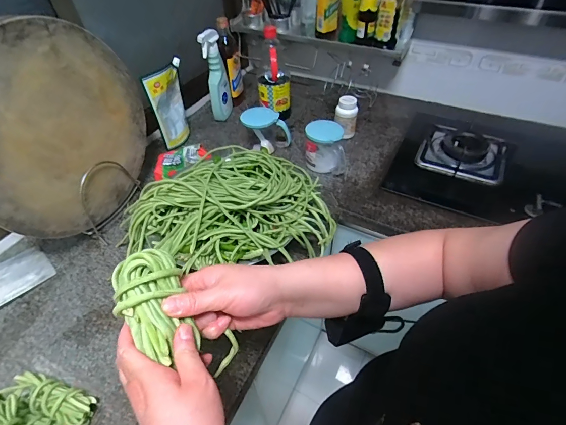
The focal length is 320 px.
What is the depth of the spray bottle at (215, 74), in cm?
97.4
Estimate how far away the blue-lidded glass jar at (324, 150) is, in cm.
83.3
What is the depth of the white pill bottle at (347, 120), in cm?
91.7
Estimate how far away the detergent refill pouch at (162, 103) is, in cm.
90.5
